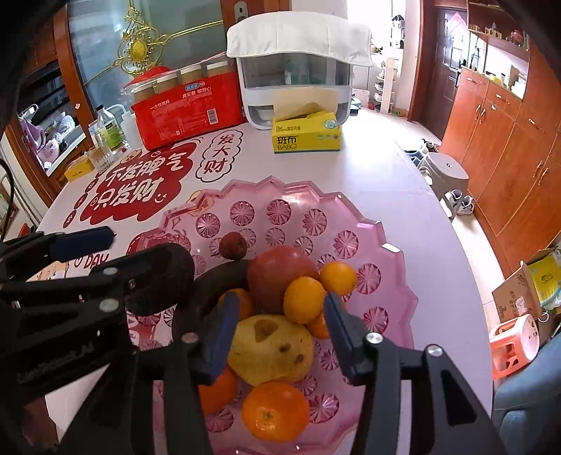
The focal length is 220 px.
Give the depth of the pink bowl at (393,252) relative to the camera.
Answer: 17.4 cm
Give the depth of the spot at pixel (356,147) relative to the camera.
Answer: 40.2 cm
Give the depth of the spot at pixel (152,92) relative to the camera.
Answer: 36.7 cm
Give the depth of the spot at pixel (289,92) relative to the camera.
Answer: 34.6 cm
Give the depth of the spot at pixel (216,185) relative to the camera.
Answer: 35.4 cm
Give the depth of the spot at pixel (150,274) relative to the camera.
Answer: 9.3 cm
